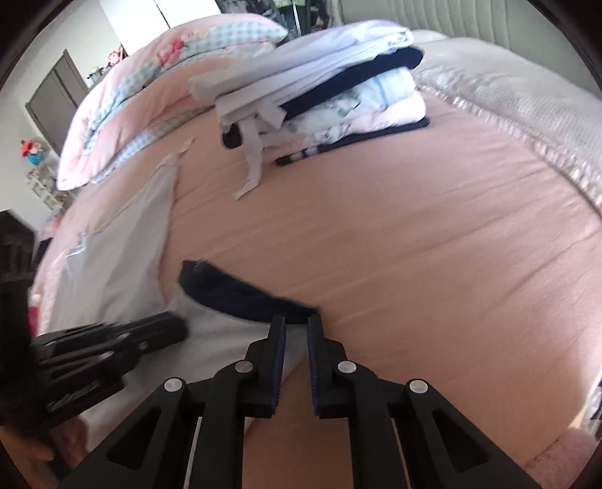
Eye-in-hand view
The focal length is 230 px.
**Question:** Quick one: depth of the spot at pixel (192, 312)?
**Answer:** Roughly 5.8in

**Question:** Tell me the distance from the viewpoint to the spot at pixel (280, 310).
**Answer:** Roughly 5.1in

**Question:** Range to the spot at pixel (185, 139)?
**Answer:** Roughly 17.0in

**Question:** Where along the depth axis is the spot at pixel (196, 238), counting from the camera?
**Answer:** Roughly 8.0in

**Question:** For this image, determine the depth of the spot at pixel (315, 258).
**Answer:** Roughly 5.8in

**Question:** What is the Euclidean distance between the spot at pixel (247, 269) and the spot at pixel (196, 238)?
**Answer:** Roughly 3.1in

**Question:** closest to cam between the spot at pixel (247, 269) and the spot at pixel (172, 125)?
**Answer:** The spot at pixel (247, 269)

